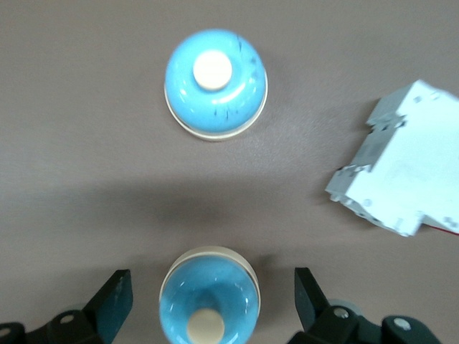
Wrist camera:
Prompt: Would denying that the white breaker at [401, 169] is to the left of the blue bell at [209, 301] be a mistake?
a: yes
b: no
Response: b

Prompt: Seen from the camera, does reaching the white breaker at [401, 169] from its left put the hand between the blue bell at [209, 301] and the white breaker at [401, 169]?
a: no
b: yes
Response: b

